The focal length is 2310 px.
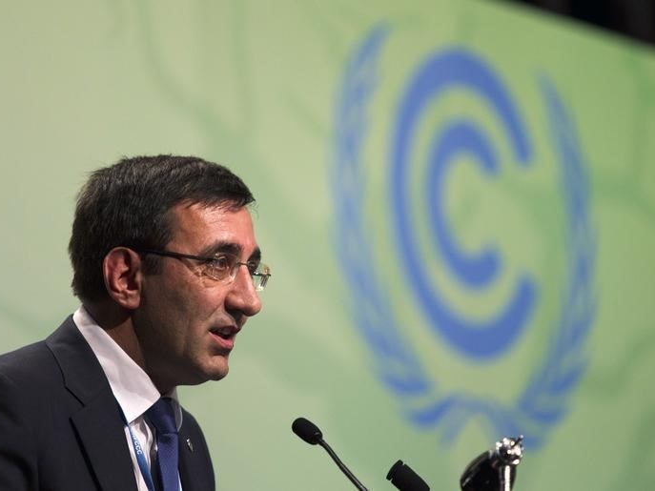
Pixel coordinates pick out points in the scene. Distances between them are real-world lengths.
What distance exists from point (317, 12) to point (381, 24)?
0.44 metres

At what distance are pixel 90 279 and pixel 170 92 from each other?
58.5 inches

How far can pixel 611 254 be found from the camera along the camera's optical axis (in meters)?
8.80

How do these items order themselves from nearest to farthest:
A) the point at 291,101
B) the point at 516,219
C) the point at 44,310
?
the point at 44,310 → the point at 291,101 → the point at 516,219

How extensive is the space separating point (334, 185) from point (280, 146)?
1.06 ft

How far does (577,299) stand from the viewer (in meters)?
8.49

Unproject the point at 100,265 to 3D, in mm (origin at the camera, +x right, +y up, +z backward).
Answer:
(-462, -41, -4695)

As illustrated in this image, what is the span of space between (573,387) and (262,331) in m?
2.15

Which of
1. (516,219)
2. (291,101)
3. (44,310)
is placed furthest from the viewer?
(516,219)

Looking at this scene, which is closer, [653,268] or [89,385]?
[89,385]

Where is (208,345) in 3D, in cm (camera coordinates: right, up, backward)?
(-24, -20, -466)

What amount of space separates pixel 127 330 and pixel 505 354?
3.34m

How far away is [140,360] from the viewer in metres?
4.67

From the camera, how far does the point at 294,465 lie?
6.52 meters

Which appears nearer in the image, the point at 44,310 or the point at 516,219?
the point at 44,310

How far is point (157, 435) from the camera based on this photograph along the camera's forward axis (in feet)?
15.5

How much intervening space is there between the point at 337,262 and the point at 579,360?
1.78 meters

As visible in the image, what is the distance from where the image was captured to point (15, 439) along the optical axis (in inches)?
159

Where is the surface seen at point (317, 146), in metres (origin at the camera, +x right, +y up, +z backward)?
(-0.03, 0.30, -6.87)

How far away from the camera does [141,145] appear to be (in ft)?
19.7

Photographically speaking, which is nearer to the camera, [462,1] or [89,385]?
[89,385]

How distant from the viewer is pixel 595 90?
8.84 metres

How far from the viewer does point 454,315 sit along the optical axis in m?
7.62
